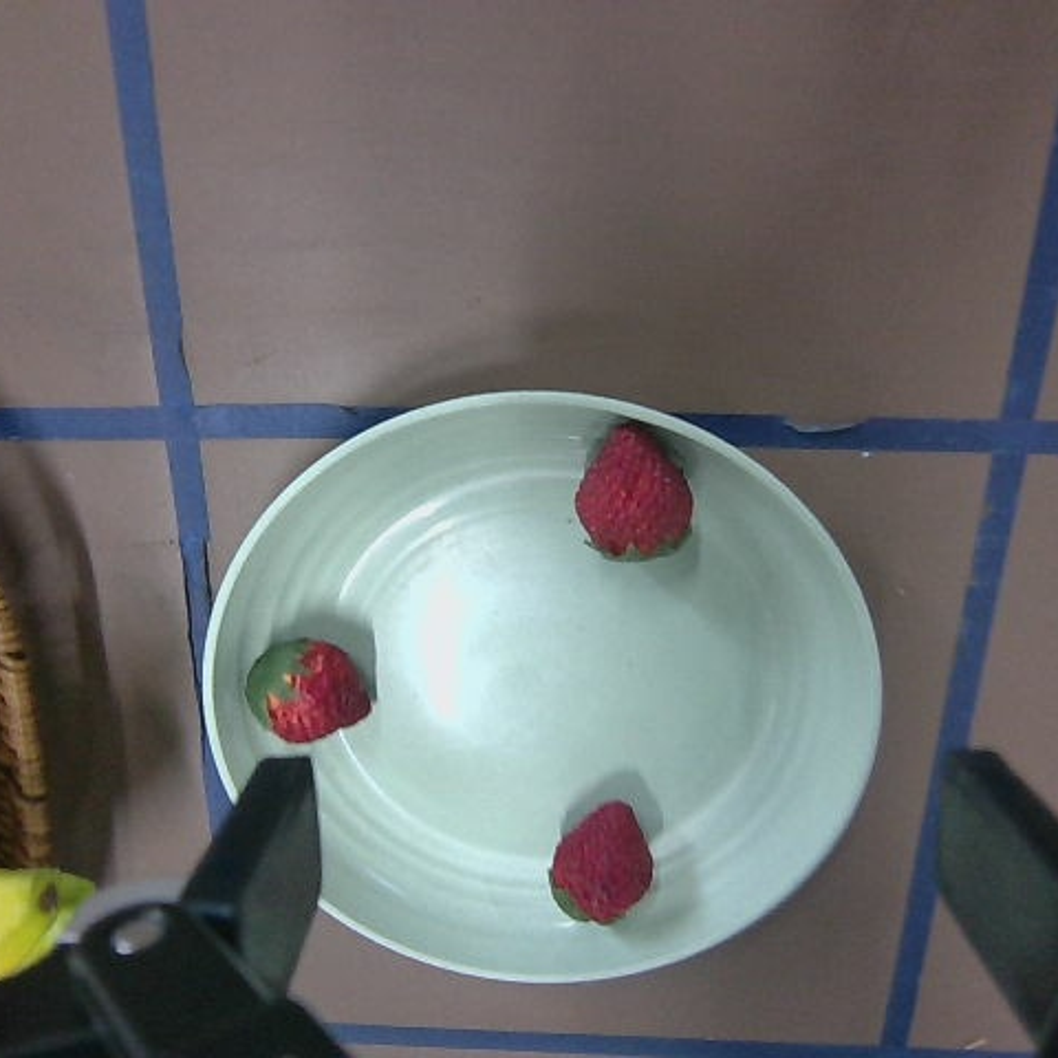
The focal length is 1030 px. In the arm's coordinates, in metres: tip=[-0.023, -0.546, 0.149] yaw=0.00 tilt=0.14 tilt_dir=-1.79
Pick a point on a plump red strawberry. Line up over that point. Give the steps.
Plump red strawberry: pixel (633, 501)
Spot straight below the gripper: (617, 522)
Error right in the image: about 0.004 m
Error up in the image: about 0.006 m
Image right, in the arm's axes = (cos(yaw), sin(yaw)) = (cos(0.00), sin(0.00)) = (1.000, 0.000)
Image up, in the arm's axes = (-sin(yaw), cos(yaw)) = (0.000, 1.000)
Move = error right * image right + error up * image up = 0.004 * (1.000, 0.000) + 0.006 * (0.000, 1.000) = (0.004, 0.006) m
Target = tip + move = (-0.023, -0.546) + (0.004, 0.006) = (-0.019, -0.540) m
Distance to move = sqrt(0.004^2 + 0.006^2) = 0.007 m
Already lined up (within 0.02 m)? 0.007 < 0.02, so yes
